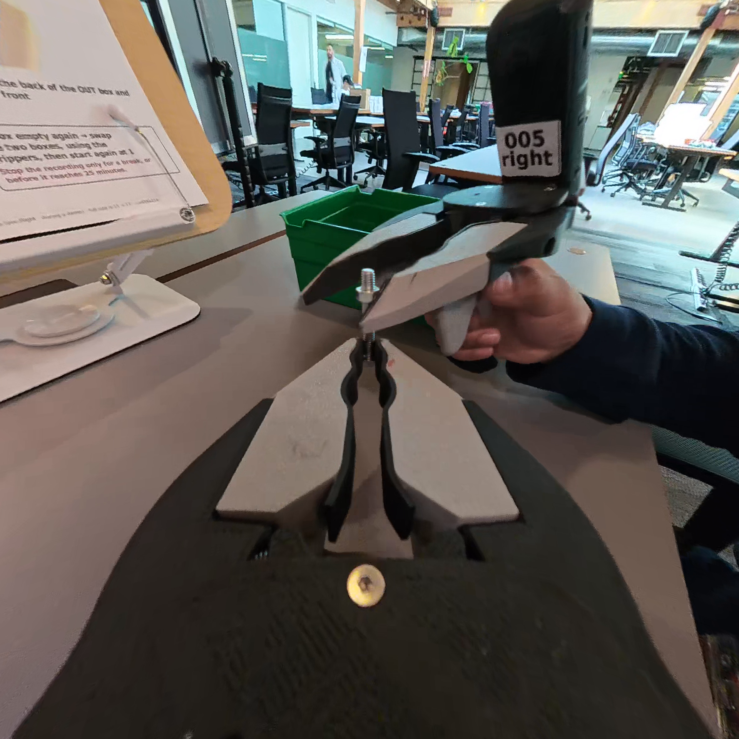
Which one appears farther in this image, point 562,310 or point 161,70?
point 161,70

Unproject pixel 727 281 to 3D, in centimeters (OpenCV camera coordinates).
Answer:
(304.9, -75.2, 263.9)

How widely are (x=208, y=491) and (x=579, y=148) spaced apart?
0.789 feet

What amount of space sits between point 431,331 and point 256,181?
3023mm

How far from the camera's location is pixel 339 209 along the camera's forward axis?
48.0 cm

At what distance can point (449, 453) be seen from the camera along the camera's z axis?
0.077m

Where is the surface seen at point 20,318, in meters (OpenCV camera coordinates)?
(-0.368, -0.054, 0.327)

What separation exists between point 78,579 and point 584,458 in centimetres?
34.8

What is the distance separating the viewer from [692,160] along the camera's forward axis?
4.156 metres

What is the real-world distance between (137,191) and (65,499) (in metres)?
0.244

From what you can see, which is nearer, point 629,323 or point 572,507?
point 572,507

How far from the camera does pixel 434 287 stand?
13.2cm

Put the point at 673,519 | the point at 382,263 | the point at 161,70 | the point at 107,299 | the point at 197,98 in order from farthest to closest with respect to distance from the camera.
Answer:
the point at 673,519 > the point at 197,98 > the point at 107,299 > the point at 161,70 > the point at 382,263

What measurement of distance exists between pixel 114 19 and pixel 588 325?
46.4 cm

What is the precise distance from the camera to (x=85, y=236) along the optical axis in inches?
8.84

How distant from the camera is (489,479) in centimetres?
7.1

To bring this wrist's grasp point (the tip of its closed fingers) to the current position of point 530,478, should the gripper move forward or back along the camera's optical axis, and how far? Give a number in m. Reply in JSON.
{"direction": "back", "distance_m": 0.081}

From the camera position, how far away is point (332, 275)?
0.159 m

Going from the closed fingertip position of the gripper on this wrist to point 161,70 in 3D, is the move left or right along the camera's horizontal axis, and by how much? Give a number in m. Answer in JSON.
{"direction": "left", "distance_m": 0.194}

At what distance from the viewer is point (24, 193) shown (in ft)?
0.699

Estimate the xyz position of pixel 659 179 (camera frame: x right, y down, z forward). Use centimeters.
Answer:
(452.1, -297.1, 484.0)

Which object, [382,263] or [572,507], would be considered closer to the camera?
[572,507]

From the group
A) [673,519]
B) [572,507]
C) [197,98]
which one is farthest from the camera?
[673,519]

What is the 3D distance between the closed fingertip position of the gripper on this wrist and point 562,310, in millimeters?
154

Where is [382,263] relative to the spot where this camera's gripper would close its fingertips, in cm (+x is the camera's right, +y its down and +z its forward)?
(0.8, -4.6, 2.6)

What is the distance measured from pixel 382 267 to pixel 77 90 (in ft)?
0.946

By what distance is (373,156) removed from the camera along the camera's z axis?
167.32 inches
